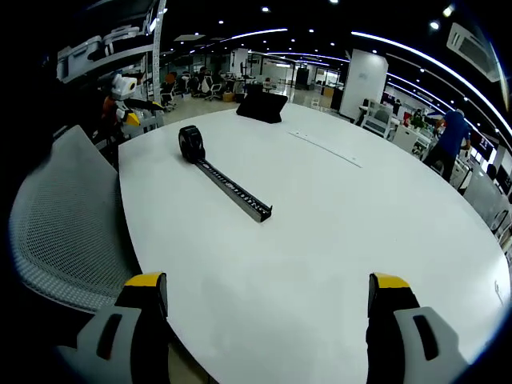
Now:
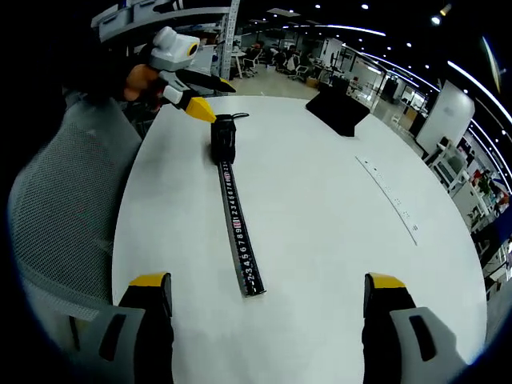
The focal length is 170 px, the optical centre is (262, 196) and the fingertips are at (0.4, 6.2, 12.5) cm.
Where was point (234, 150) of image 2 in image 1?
[203, 150]
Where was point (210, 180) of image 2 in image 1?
[194, 174]
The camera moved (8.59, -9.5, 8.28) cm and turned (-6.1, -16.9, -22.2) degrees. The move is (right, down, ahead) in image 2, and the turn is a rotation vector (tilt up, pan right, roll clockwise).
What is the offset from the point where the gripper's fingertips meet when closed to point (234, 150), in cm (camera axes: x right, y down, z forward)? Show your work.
Same point in image 1: (203, 150)
Lens distortion: small
Corrected for the turn = (203, 150) rotated by (6.1, 16.9, 22.2) degrees = (278, 123)
Parallax in x = 278 - 234 = 44 px
Pixels from centre = 278 - 262 = 16 px
Depth = (focal length * move right - pixels from centre * move ahead) / parallax = (170 * 8.59 - 16 * 8.28) / 44 = (1460.3 - 132.48) / 44 = 1327.82 / 44 = 30.2 cm
Right of the camera: about -5.3 cm
Down from the camera: about -8.5 cm
Offset = (right, down, depth) - fingertips = (-5.3, -8.5, 30.2) - (0.4, 6.2, 12.5) = (-5.7, -14.7, 17.7) cm
Between the fingers? no
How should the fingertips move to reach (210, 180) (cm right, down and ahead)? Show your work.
Same point in image 1: (194, 174)
Lens distortion: small
Corrected for the turn = (194, 174) rotated by (6.1, 16.9, 22.2) degrees = (261, 143)
Parallax in x = 261 - 210 = 51 px
Pixels from centre = 261 - 262 = -1 px
Depth = (focal length * move right - pixels from centre * move ahead) / parallax = (170 * 8.59 - (-1) * 8.28) / 51 = (1460.3 - (-8.28)) / 51 = 1468.58 / 51 = 28.8 cm
Right of the camera: about -9.3 cm
Down from the camera: about -2.9 cm
Offset = (right, down, depth) - fingertips = (-9.3, -2.9, 28.8) - (0.4, 6.2, 12.5) = (-9.7, -9.1, 16.3) cm
Between the fingers? no
